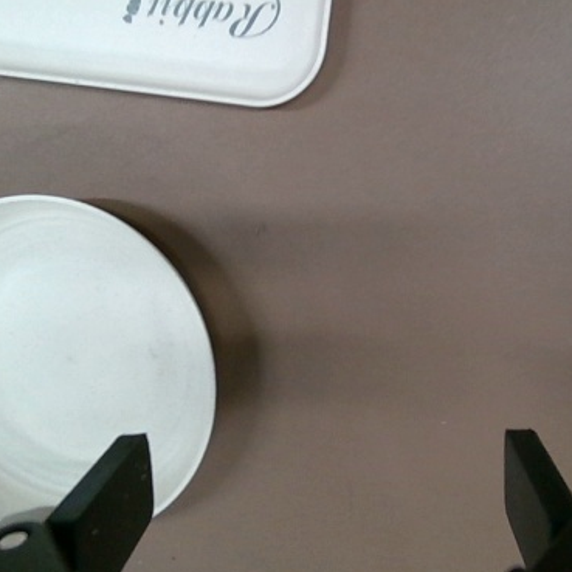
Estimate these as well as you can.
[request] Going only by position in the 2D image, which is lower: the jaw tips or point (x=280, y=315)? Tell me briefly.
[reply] In the 2D image, the jaw tips appear lower than point (x=280, y=315).
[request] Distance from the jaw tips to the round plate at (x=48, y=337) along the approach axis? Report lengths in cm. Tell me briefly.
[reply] Still 18.0 centimeters.
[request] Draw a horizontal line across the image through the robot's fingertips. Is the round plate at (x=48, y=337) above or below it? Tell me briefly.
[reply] In the image, the round plate at (x=48, y=337) is above the robot's fingertips.
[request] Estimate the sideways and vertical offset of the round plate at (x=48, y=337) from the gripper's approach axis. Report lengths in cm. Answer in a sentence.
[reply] The in-plane displacement from the gripper axis to the round plate at (x=48, y=337) amounts to 17.2 centimeters to the left and 2.6 centimeters down.
